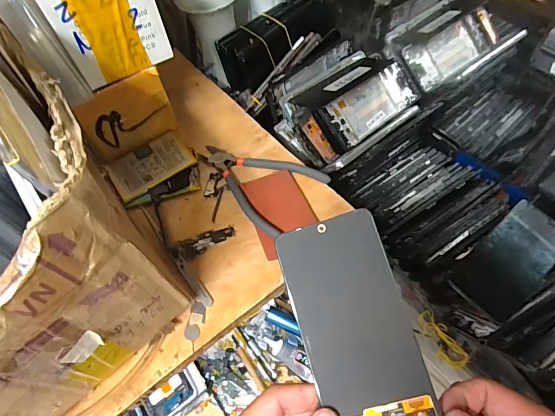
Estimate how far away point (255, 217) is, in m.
0.41
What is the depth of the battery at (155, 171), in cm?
44.0
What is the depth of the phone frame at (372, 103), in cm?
52.1
